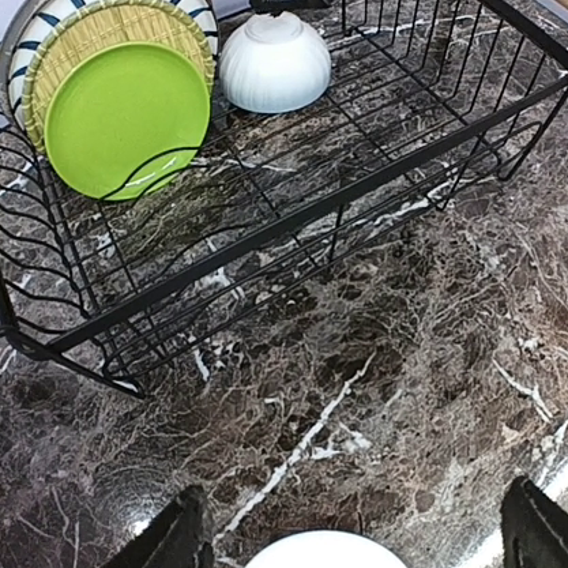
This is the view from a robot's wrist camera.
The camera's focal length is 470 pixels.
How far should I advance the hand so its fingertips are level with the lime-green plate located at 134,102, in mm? 314 millimetres.
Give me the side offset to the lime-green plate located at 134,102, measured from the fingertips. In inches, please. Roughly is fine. Left: 7 inches.
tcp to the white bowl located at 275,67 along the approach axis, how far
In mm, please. 380 millimetres.
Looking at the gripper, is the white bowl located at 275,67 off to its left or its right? Left.
